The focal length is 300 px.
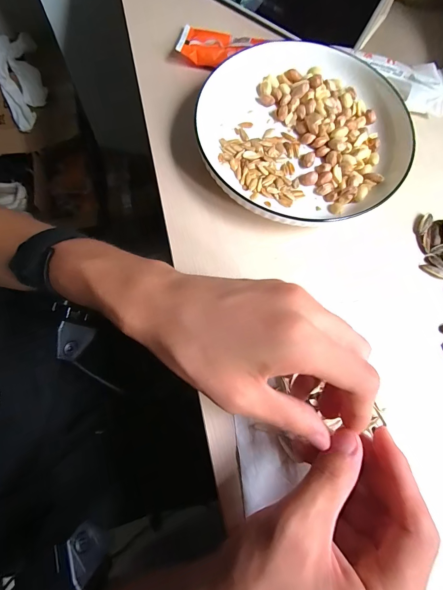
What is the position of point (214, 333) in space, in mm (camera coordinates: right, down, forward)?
(-4, 19, 155)

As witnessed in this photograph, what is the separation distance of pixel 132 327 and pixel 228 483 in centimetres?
12.9

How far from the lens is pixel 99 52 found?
68.5 cm

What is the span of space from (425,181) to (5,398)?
1.571 ft

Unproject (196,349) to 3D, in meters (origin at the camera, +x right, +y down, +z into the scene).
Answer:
(-0.014, 0.027, 0.158)

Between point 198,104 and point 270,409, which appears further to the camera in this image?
point 198,104

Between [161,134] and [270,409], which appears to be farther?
[161,134]

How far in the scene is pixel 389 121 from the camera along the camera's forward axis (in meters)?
0.272

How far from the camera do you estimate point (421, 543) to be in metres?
0.149

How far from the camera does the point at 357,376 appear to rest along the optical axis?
15.1cm

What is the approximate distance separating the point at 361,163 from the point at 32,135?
39.23 inches

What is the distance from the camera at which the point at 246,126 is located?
27.5 cm

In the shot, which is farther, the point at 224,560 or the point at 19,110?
the point at 19,110

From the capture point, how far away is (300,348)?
0.462 feet

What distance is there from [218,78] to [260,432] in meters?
0.295

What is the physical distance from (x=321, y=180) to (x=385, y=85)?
0.110 metres

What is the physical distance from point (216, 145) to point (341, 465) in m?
0.252

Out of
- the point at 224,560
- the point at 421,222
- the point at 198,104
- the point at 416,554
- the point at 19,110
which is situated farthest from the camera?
the point at 19,110

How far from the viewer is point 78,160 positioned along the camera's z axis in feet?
2.899

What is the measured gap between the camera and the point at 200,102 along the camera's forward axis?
0.247 m

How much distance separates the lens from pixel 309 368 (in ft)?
0.481

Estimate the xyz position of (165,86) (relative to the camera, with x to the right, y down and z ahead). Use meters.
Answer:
(-0.058, -0.212, 0.288)

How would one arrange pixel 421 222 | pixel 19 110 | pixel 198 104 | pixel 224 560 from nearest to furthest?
1. pixel 224 560
2. pixel 198 104
3. pixel 421 222
4. pixel 19 110
